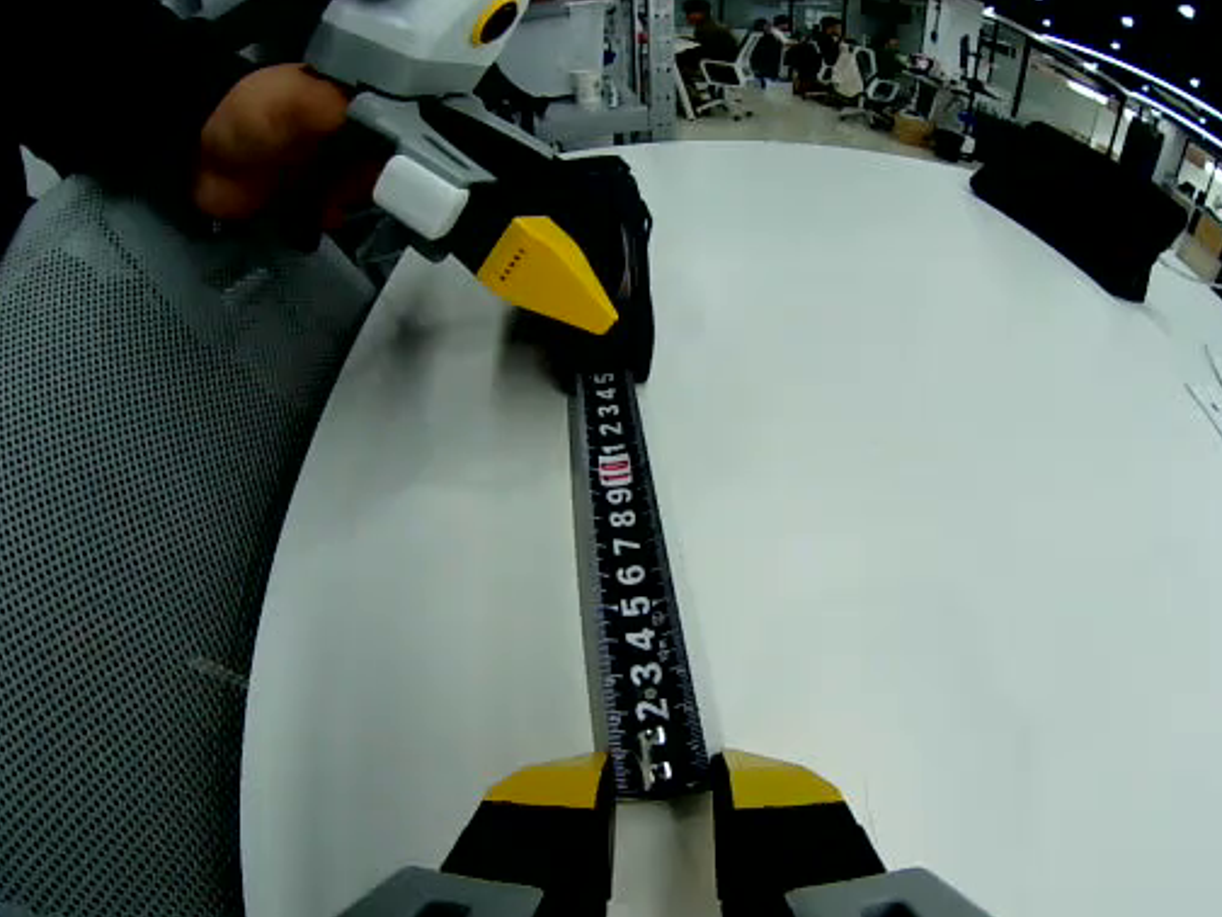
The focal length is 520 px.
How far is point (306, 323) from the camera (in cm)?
23.7
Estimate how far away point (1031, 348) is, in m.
0.229
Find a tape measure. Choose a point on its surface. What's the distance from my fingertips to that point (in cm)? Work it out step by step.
Where the fingertips would meet: at (662, 750), depth ≈ 12.5 cm
Tape measure: at (636, 646), depth ≈ 13.1 cm
Forward = object depth - fingertip depth = 13.1 - 12.5 = 0.6 cm
Right of the fingertips ≈ -0.7 cm
Down from the fingertips ≈ -2.7 cm
Distance = √(forward² + right² + down²) = √(0.6² + (-0.7)² + (-2.7)²) = 2.9 cm
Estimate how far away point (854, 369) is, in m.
0.213
